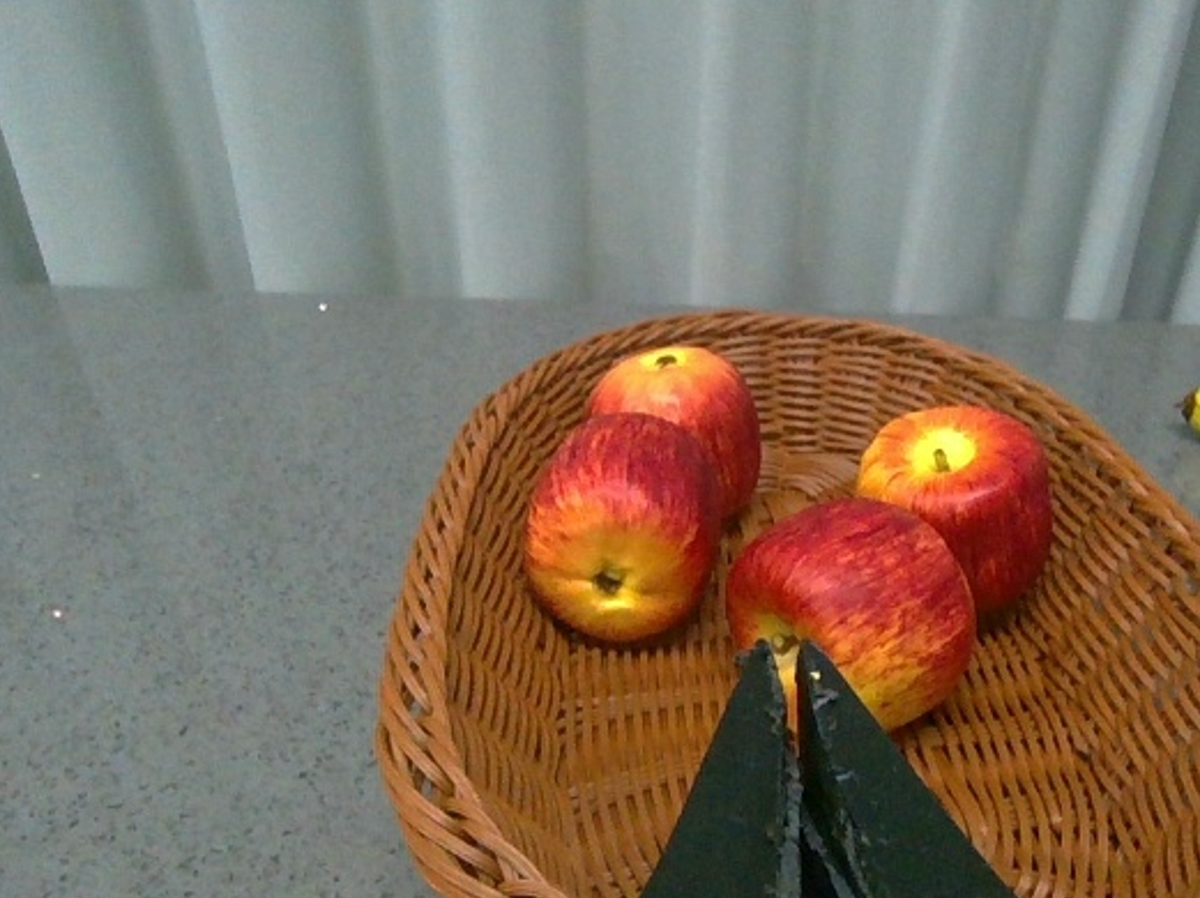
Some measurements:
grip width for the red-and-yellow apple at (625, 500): 6.1 cm
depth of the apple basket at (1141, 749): 25.6 cm
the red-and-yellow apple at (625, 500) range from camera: 28.0 cm
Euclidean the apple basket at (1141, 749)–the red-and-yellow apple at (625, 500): 16.3 cm
